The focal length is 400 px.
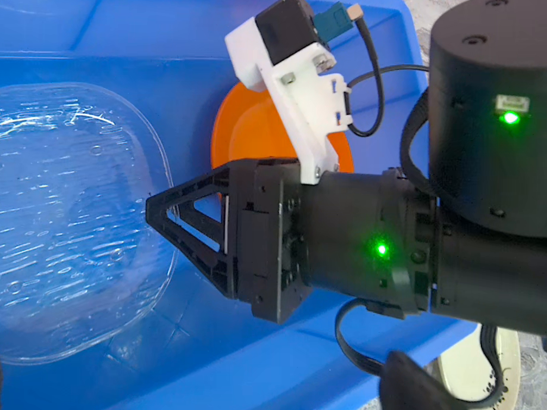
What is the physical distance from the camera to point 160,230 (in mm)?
235

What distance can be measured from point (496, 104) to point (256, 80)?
4.64 inches

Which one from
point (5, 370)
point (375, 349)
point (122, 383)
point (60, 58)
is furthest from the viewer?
point (375, 349)

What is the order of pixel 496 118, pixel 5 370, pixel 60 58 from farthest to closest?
pixel 60 58 > pixel 5 370 > pixel 496 118

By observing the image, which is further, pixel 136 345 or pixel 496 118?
pixel 136 345

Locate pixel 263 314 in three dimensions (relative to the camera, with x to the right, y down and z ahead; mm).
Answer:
(-7, 44, 189)

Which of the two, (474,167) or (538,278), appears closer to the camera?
(474,167)

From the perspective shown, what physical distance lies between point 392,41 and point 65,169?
0.895 ft

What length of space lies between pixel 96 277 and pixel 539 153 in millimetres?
226

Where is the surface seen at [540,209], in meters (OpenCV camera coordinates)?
(0.081, 0.000, 0.147)

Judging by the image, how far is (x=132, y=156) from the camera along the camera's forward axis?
0.265m

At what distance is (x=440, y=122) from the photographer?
149 mm

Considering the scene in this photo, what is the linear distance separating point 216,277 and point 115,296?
0.278ft

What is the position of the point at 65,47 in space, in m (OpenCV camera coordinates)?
(-0.131, -0.092, 0.222)

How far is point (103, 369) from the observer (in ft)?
0.816

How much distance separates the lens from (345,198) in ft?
0.638

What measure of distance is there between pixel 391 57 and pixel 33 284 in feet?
1.020

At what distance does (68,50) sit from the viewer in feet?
0.741

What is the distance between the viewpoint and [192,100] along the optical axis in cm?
30.1

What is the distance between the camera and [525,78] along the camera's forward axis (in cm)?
12.1

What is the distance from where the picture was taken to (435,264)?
18.1cm

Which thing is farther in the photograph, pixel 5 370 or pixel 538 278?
pixel 5 370

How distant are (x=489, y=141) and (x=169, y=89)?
0.712 ft
